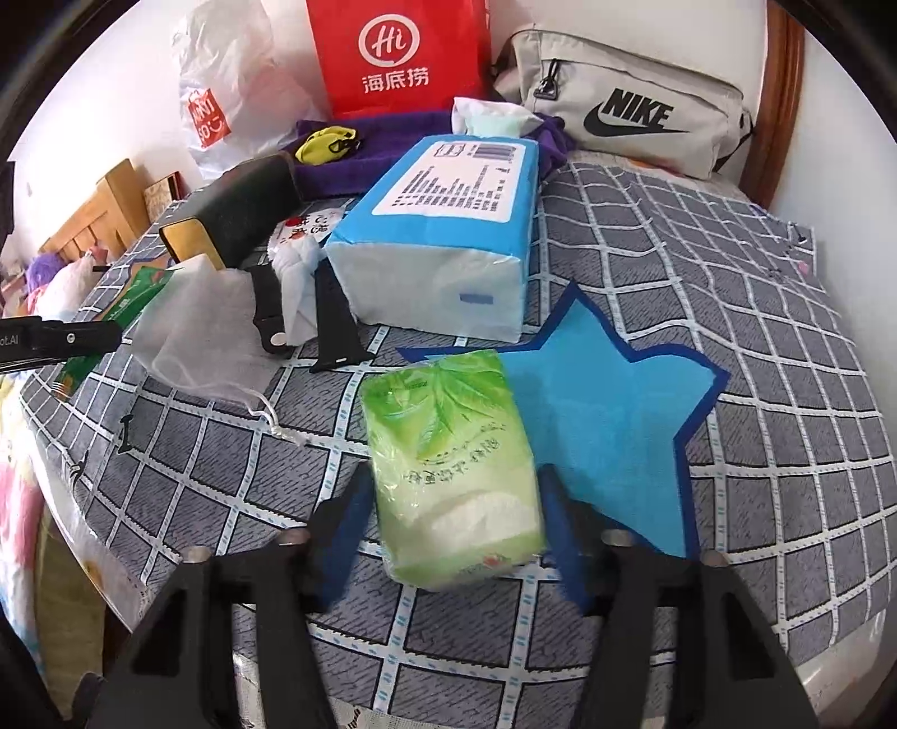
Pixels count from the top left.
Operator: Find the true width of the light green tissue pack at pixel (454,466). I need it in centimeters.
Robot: 5.2 centimeters.
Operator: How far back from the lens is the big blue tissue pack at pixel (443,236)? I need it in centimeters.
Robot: 13.3 centimeters.
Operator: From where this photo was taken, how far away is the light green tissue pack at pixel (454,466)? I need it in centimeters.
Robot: 10.7 centimeters.
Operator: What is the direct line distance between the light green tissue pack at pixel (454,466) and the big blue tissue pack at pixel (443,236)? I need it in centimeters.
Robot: 9.0 centimeters.
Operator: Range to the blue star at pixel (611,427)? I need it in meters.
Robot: 0.134 meters.
